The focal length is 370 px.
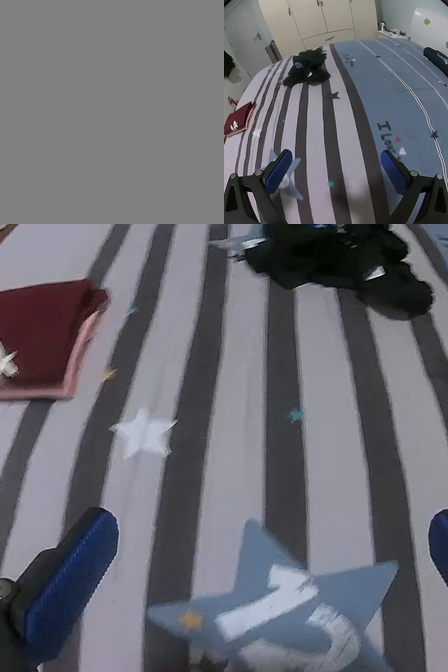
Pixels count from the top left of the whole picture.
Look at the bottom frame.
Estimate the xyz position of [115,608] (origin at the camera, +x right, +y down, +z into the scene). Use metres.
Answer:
(-0.099, 0.142, 0.301)

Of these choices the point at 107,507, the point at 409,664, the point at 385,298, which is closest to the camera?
the point at 409,664

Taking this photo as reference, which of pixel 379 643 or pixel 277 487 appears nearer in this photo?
pixel 379 643

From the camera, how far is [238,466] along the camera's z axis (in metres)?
0.363

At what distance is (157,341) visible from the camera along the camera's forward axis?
449 millimetres

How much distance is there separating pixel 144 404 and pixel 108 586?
19.5cm

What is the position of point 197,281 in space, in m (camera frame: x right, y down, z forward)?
(-0.044, -0.237, 0.504)

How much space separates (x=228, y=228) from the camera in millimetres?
580

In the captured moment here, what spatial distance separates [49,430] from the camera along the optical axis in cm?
38.8

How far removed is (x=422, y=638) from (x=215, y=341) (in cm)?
39.0

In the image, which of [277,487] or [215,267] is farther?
[215,267]

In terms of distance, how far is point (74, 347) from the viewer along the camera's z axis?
409 mm

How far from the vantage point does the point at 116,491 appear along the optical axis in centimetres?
35.1

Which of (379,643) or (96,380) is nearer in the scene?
(379,643)

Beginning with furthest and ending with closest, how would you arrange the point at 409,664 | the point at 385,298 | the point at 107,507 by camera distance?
the point at 385,298 > the point at 107,507 > the point at 409,664

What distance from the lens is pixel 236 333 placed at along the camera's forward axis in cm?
44.8

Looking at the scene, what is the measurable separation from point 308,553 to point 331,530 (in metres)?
0.030

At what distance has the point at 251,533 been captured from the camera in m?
0.326

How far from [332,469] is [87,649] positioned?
0.286m

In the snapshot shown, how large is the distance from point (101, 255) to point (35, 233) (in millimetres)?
248

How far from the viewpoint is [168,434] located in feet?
1.253

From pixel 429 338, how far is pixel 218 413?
302 mm

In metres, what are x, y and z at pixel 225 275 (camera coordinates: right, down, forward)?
(-0.002, -0.249, 0.506)
